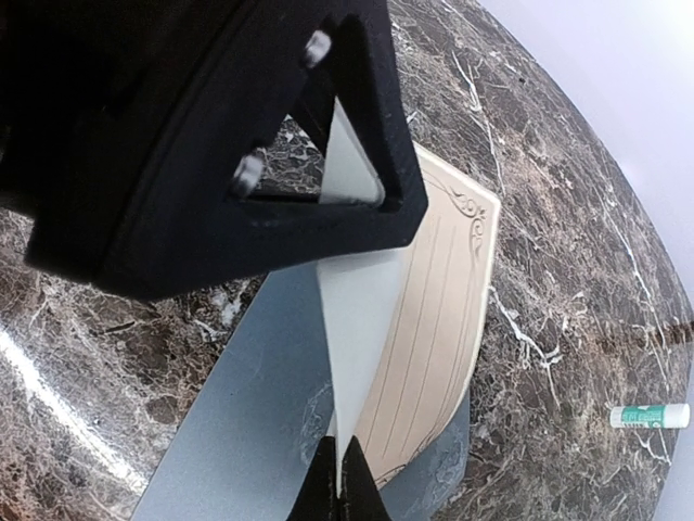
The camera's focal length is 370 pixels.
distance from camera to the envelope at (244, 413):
183 millimetres
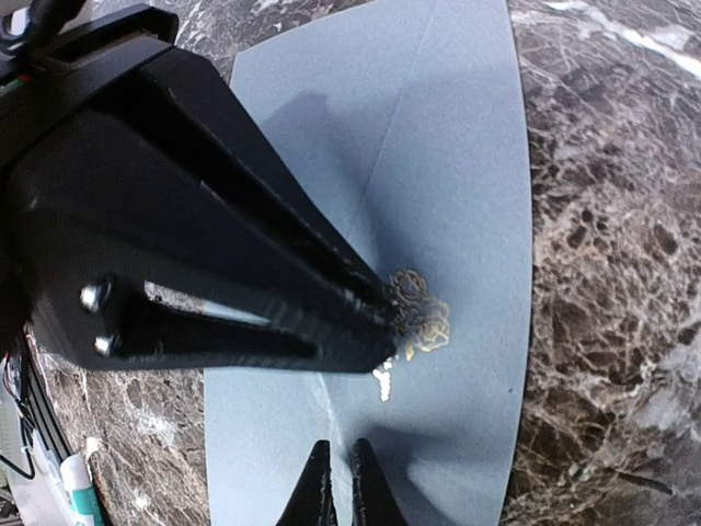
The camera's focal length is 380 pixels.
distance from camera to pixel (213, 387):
133 millimetres
